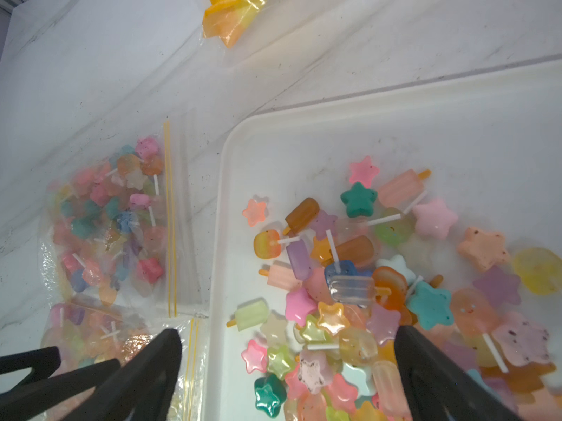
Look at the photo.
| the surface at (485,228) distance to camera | 14.1 cm |
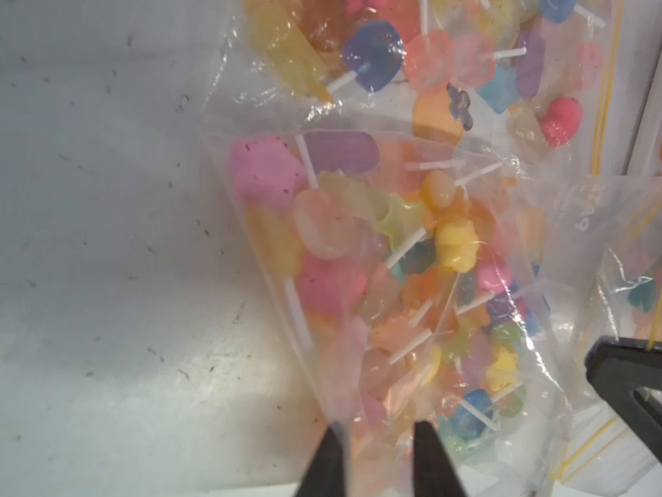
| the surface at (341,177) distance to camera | 12.5 cm |
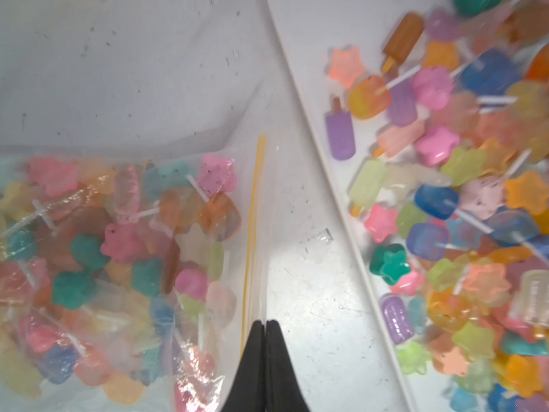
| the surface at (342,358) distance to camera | 16.1 cm |
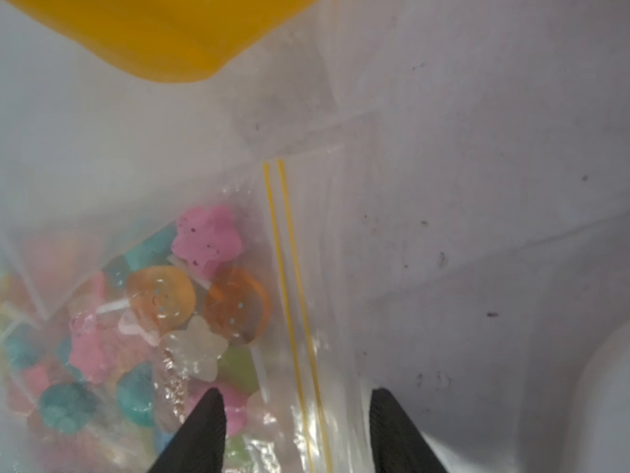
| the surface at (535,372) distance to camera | 8.3 cm |
